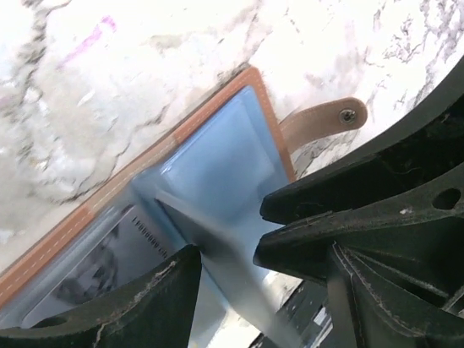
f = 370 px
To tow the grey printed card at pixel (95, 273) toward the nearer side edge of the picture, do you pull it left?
yes
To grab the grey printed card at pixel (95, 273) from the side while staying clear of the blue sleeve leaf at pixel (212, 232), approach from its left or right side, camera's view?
left
